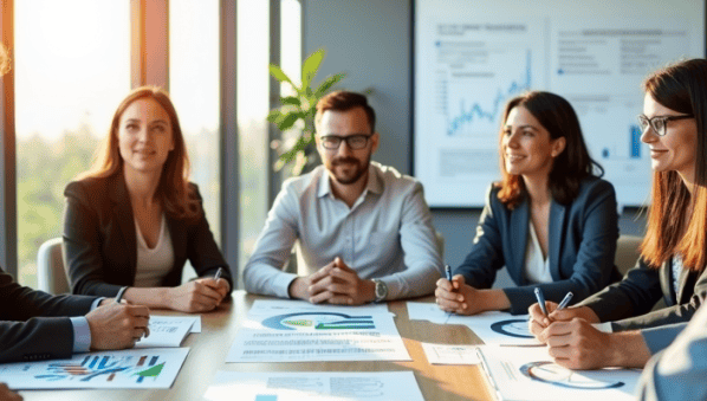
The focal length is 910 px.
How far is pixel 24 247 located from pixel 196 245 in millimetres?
645

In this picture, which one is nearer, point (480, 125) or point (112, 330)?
point (112, 330)

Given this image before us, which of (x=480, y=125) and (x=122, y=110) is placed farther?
(x=480, y=125)

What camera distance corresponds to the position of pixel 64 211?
3.06 m

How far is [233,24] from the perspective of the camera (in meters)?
6.29

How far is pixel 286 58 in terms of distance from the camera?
872 centimetres

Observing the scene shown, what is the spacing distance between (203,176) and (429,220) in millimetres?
2593

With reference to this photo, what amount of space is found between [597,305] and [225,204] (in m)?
4.04

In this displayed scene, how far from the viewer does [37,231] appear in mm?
3520

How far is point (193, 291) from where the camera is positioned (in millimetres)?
2553

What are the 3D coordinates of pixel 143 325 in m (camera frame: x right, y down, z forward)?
(-0.48, 0.29, 2.05)

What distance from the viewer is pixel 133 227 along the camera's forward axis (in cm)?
314

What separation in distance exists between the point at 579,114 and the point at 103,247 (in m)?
4.32

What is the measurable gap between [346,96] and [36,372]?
1919mm

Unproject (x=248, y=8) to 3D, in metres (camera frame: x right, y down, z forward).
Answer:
(-0.81, -1.49, 7.07)

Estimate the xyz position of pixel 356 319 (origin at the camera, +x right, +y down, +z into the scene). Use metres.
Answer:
(0.01, 0.33, 2.46)

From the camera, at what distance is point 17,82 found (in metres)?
3.16

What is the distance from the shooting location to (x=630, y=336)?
5.94 ft

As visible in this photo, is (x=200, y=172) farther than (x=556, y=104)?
Yes

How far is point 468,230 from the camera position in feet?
22.1

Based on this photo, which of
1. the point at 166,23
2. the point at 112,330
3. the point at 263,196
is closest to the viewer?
the point at 112,330

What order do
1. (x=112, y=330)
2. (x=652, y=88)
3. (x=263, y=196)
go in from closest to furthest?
(x=112, y=330) → (x=652, y=88) → (x=263, y=196)

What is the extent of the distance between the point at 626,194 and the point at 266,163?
9.98 feet
